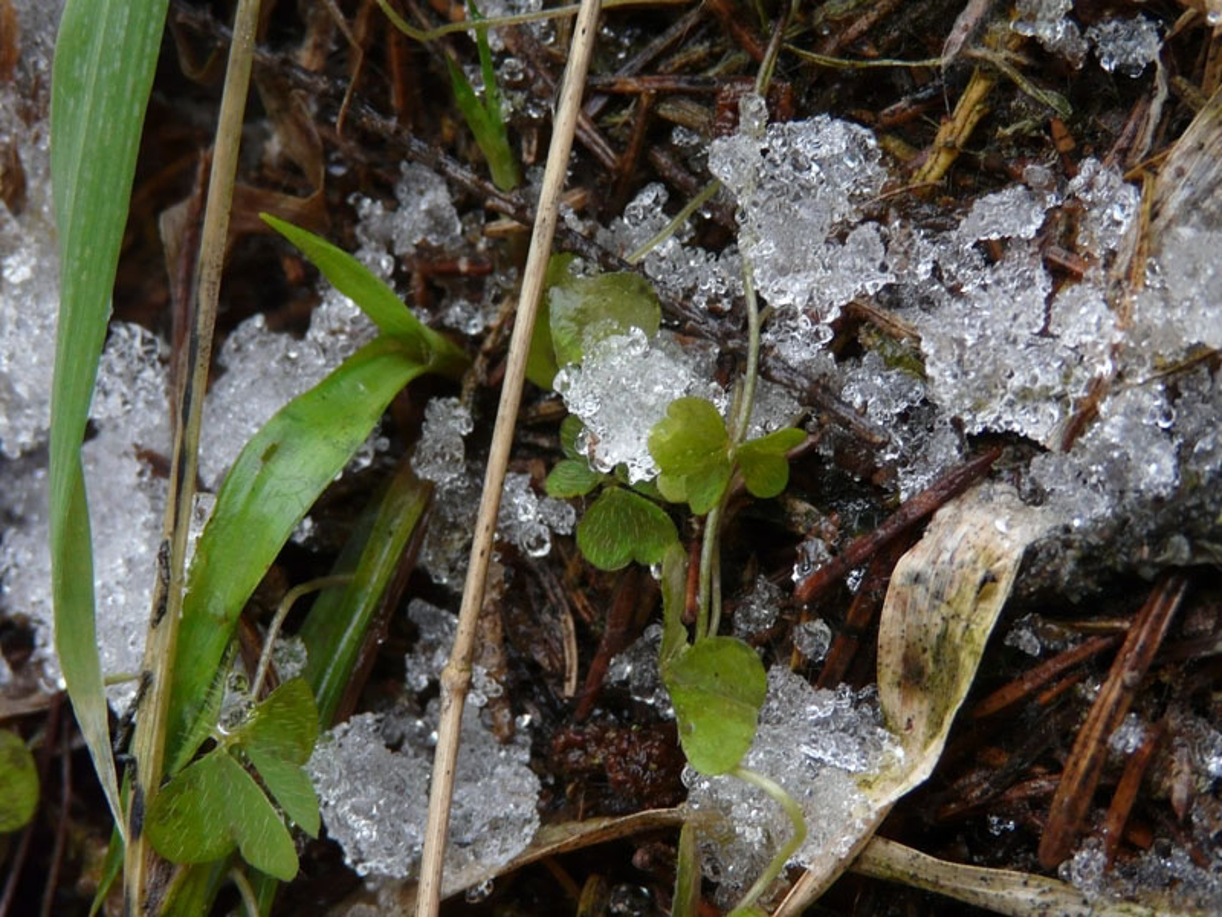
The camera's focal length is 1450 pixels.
Q: Distance from the clover stem seen at [750, 356] to the green grass blade seen at [274, 509] in millimetres? Roughly is fine.
A: 54 mm
Q: Distance from the thin brown branch seen at [1106, 720] to the wet plant stem seen at [735, 439] in millimetres? Roughly is fine.
A: 46 mm
Q: Distance from point [437, 401] to the melting ice clump seen at [400, 771] in millimetres? Roughly is fine.
A: 42 mm
Q: Distance from point [1173, 297] to point [116, 443] in millimetres? Roughly is fine.
A: 126 mm
